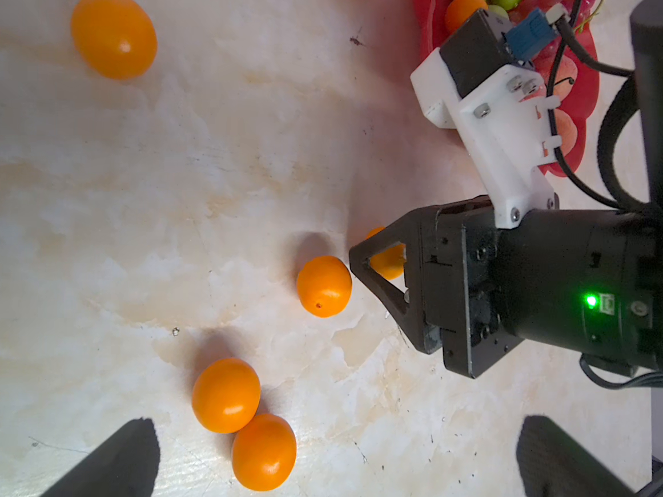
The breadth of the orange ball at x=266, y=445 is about 32 mm.
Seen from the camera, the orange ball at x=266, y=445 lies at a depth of 190 mm.
